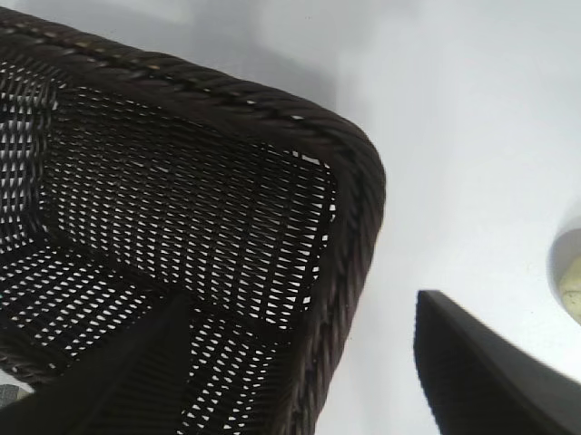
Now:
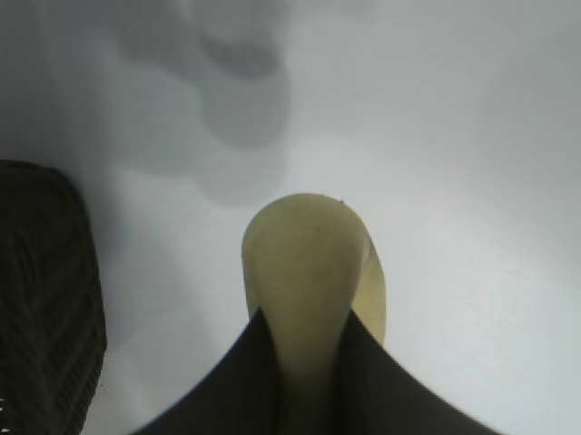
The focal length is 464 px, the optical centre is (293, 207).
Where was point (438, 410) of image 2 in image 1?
on the gripper
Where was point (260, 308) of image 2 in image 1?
on the gripper
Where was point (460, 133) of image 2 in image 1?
out of view
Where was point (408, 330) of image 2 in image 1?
out of view
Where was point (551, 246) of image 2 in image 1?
out of view
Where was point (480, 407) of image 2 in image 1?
out of view
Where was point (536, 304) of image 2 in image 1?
out of view
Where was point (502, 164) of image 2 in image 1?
out of view
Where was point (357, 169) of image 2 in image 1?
out of view
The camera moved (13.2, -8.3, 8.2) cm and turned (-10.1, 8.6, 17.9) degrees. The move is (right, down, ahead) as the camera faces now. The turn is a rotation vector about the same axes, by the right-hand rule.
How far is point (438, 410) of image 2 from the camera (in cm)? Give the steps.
Same point in image 1: it moves with the camera, so can't triangulate
Depth ≈ 6.8 cm
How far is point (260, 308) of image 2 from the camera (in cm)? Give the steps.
Same point in image 1: it moves with the camera, so can't triangulate
Depth ≈ 10.8 cm
